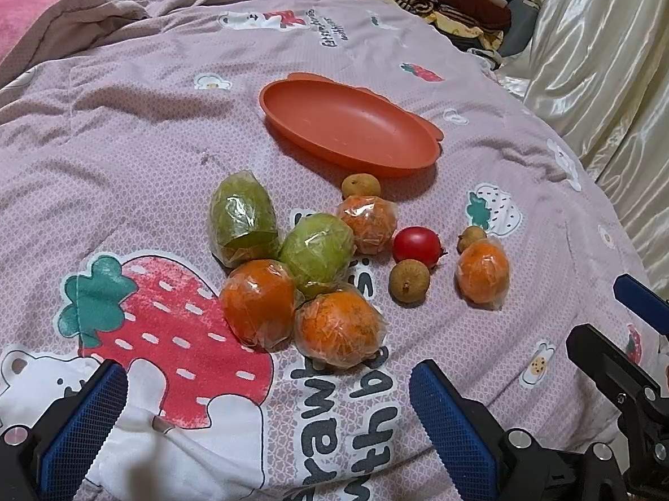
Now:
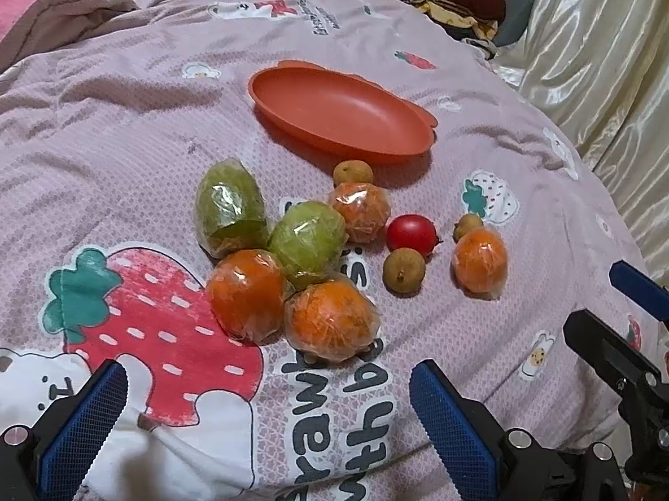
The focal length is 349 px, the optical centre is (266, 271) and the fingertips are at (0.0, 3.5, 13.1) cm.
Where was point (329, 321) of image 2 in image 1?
[337, 329]
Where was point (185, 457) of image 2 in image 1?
[198, 458]
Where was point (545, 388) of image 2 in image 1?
[545, 396]
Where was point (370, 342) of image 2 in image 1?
[376, 350]
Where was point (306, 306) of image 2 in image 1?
[315, 314]
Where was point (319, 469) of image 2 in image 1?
[326, 471]
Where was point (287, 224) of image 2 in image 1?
[297, 236]
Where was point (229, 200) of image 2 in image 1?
[243, 211]
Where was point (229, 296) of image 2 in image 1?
[242, 304]
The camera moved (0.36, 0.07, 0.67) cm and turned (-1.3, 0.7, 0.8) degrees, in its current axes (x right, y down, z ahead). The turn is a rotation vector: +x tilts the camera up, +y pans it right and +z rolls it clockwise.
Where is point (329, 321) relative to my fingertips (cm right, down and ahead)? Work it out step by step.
Match in image 1: (337, 329)
Lens distortion: small
Without the rotation = (337, 329) rotated by (1.3, -0.7, -0.8) degrees = (333, 320)
Disparity in x = 333 - 329 = 4 px, too small to triangulate
Estimated depth ≈ 15.1 cm
Right of the camera = (x - centre x) × depth / focal length = (329 - 266) × 15.1 / 349 = 2.7 cm
Down from the camera = (y - centre y) × depth / focal length = (321 - 271) × 15.1 / 349 = 2.2 cm
From the fingertips = (right, down, depth) - fingertips = (2.7, 2.2, 15.1) - (0.0, 3.5, 13.1) = (2.7, -1.3, 2.0) cm
Between the fingers? no
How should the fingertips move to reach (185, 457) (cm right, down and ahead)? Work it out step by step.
Match in image 1: (198, 458)
Lens distortion: too large to triangulate
Estimated depth ≈ 12.0 cm
Right of the camera ≈ -3.2 cm
Down from the camera ≈ 7.3 cm
From the fingertips = (right, down, depth) - fingertips = (-3.2, 7.3, 12.0) - (0.0, 3.5, 13.1) = (-3.2, 3.8, -1.1) cm
Between the fingers? no
